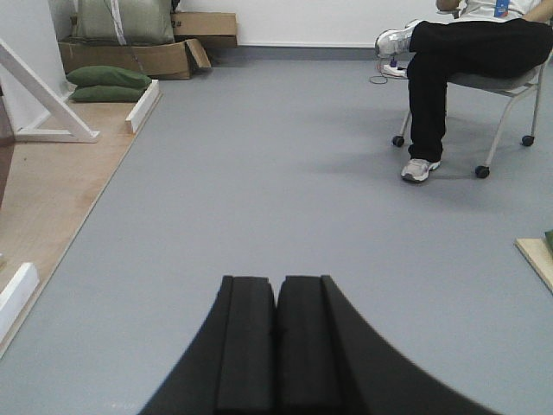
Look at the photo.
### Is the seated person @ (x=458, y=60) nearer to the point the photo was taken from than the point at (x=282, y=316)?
No.

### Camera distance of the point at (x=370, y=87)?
Around 302 cm.

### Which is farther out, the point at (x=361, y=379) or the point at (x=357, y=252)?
The point at (x=357, y=252).

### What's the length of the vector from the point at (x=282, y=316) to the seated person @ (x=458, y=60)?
Around 191 cm.

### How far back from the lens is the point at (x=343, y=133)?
Around 238 cm.

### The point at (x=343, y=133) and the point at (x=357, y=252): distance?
Around 101 cm.

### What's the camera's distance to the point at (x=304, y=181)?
Around 194 cm.

